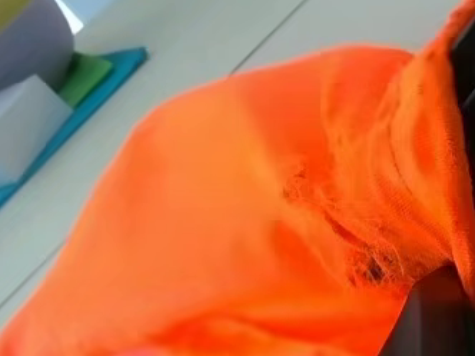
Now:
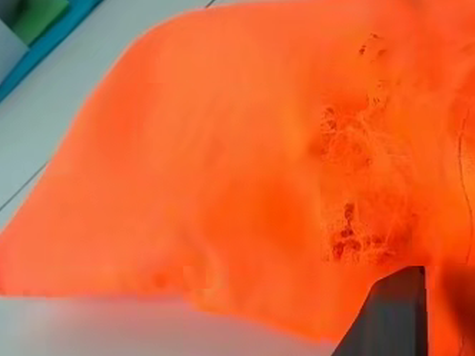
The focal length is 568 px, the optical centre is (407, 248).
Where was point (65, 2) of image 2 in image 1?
[109, 64]
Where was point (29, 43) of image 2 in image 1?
[74, 106]
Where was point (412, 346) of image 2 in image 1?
on the gripper
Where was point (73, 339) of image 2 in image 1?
out of view
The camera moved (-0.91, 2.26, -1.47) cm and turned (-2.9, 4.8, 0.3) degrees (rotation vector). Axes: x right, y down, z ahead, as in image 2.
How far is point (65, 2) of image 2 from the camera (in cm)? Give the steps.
Match in image 1: (109, 64)
Lens distortion: too large to triangulate
Depth by eye ≈ 40.2 cm
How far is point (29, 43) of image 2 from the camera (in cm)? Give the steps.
Match in image 1: (74, 106)
Lens distortion: too large to triangulate
Depth by eye ≈ 38.7 cm
